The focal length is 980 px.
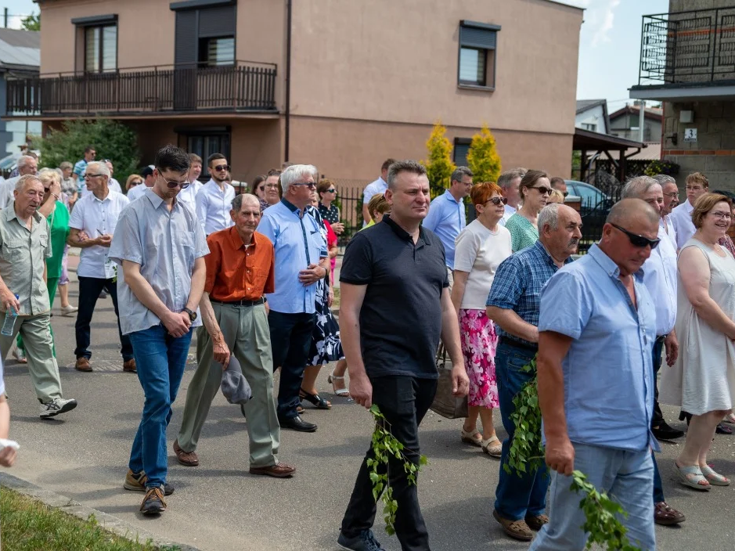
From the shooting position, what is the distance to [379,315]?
502 cm

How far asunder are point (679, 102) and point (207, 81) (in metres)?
12.8

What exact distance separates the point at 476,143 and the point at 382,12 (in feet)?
16.7

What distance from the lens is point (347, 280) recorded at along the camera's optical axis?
502 centimetres

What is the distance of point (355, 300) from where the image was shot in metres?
5.01

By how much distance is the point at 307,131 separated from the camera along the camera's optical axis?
26616 mm

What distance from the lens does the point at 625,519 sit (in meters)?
4.21

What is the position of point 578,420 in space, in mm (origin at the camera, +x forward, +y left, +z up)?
(4166, -899, -618)

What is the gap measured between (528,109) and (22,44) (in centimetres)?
2962

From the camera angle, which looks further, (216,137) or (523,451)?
(216,137)

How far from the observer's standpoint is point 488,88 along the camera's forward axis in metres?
30.3

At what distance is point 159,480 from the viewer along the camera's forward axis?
5.93 metres

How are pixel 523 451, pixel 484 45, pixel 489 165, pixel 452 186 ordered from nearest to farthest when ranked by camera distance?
pixel 523 451 → pixel 452 186 → pixel 489 165 → pixel 484 45

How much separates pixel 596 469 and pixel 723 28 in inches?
731

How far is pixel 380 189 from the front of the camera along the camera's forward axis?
42.7 feet

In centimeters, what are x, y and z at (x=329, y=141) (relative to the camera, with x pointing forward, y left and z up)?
(2710, 106, 372)

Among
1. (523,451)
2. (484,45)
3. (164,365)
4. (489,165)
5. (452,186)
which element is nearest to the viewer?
(523,451)

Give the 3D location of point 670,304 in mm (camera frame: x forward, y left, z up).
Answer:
(6888, -2129, -201)

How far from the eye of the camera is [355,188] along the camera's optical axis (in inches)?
1081

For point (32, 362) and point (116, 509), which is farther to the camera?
point (32, 362)

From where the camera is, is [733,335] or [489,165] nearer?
[733,335]

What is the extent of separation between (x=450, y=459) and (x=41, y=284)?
381 centimetres

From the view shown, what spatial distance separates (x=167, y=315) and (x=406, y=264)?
168cm
